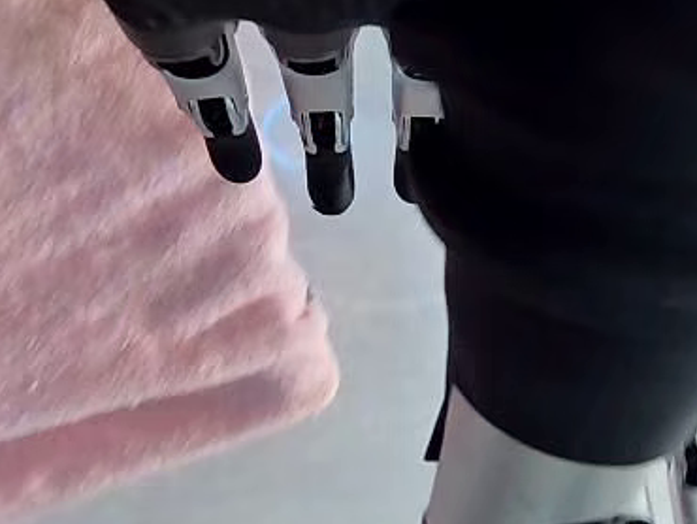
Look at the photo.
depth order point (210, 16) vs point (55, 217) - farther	point (55, 217)
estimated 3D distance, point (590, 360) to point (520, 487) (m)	0.03
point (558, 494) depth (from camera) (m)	0.08
